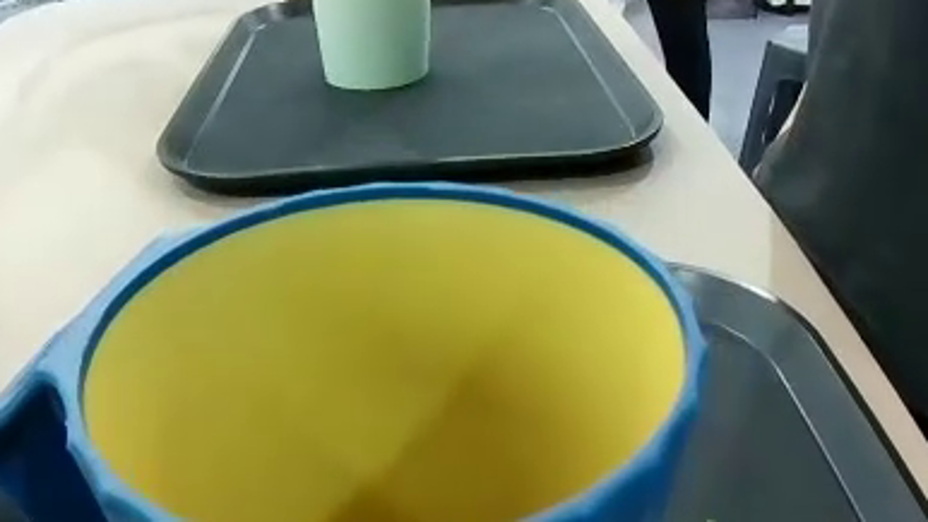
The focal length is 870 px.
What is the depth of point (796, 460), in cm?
24.6
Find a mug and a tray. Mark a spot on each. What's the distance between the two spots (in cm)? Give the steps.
Mug: pixel (371, 422), depth ≈ 14.4 cm
Tray: pixel (530, 97), depth ≈ 49.7 cm
Offset across the image ≈ 15.0 cm
Depth offset = 49.7 − 14.4 = 35.3 cm
Total distance = √(offset across the image² + depth offset²) = √(15.0² + 35.3²) = 38.4 cm
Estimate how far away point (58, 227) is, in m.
0.401
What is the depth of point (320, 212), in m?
0.126
